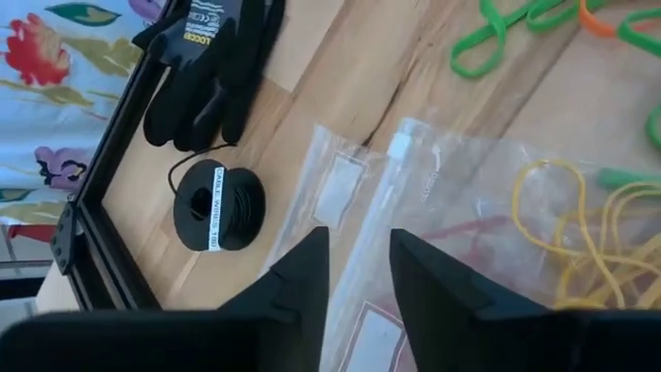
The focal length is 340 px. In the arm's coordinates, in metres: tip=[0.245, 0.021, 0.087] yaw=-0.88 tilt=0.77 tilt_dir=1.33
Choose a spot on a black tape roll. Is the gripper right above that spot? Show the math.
Black tape roll: pixel (244, 196)
Where the gripper would land: (433, 257)
Offset right in the image ~ -0.134 m
Offset up in the image ~ 0.047 m
Image right, in the arm's axes = (cos(yaw), sin(yaw)) = (cos(-0.88), sin(-0.88)) = (0.637, -0.771)
Image up, in the arm's axes = (-sin(yaw), cos(yaw)) = (0.771, 0.637)
Move = offset right * image right + offset up * image up = -0.134 * (0.637, -0.771) + 0.047 * (0.771, 0.637) = (-0.049, 0.133) m
Goal = tip + move = (0.245, 0.021) + (-0.049, 0.133) = (0.196, 0.154) m
Length of the move = sqrt((-0.049)**2 + 0.133**2) = 0.142 m
Lined up (within 0.02 m)? 0.142 >= 0.02, so no
